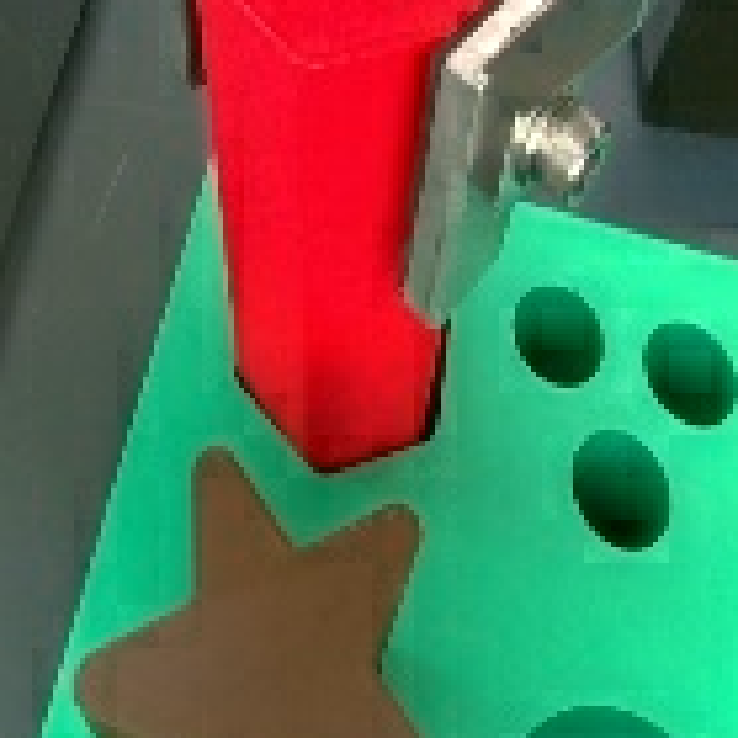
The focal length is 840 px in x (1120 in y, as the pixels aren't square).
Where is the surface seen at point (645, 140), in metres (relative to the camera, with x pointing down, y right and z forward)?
(-0.062, 0.098, 0.307)

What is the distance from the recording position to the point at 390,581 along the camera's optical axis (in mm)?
128

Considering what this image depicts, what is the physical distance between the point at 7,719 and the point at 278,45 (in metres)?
0.159

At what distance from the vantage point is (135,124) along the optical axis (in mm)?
285

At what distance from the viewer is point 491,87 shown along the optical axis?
0.107m

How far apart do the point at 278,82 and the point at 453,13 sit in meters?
0.026

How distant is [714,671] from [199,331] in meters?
0.125

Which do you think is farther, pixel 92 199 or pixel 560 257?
pixel 92 199

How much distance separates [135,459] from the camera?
0.185m

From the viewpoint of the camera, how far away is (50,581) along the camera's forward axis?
0.221 meters

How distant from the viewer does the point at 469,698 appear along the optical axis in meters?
0.174

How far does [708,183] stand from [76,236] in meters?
0.218

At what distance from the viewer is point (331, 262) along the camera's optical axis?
143 mm

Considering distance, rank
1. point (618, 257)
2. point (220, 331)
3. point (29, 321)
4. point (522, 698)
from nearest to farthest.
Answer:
point (522, 698), point (220, 331), point (618, 257), point (29, 321)

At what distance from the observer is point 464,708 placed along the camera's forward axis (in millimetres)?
173

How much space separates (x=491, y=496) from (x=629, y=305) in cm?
5.6

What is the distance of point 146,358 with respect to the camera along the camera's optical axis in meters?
0.250

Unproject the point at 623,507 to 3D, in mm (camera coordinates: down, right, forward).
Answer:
(25, 62, 216)

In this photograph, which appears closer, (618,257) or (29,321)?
(618,257)

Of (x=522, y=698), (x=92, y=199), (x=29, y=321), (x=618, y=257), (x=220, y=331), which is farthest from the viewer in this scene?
(x=92, y=199)

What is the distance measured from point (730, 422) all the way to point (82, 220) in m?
0.195

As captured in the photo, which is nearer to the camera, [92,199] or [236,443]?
[236,443]

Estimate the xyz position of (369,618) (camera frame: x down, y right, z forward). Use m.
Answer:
(0.028, 0.000, 0.125)
